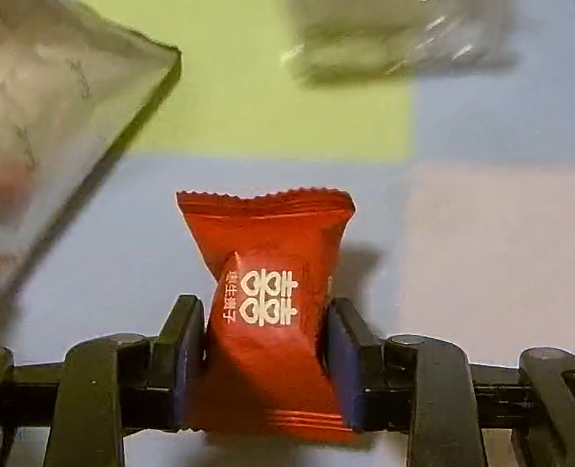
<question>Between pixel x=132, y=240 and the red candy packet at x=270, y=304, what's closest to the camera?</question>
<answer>the red candy packet at x=270, y=304</answer>
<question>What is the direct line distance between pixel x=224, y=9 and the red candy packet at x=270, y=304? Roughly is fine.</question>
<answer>6 inches</answer>
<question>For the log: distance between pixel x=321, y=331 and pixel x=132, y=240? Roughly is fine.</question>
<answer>4 inches</answer>
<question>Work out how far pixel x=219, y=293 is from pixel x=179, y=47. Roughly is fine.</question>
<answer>5 inches</answer>
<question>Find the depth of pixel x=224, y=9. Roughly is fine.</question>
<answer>10 inches</answer>
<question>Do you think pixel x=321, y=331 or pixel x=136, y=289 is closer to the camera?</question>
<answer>pixel x=321, y=331</answer>
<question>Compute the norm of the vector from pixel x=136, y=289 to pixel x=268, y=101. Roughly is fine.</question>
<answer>3 inches</answer>
